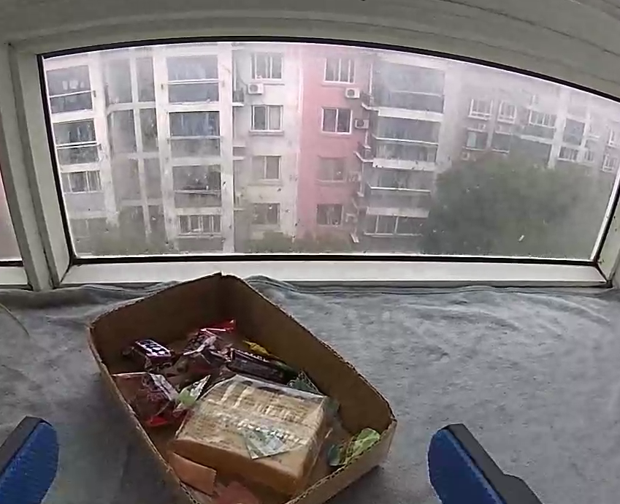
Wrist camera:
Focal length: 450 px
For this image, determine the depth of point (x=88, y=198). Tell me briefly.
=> From the viewpoint of this photo, point (x=88, y=198) is 515 mm away.
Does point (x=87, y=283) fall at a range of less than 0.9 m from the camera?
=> yep
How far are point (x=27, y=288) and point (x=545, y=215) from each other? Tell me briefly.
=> Measured point to point, point (x=27, y=288) and point (x=545, y=215) are 746 mm apart.
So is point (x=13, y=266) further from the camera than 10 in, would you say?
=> yep
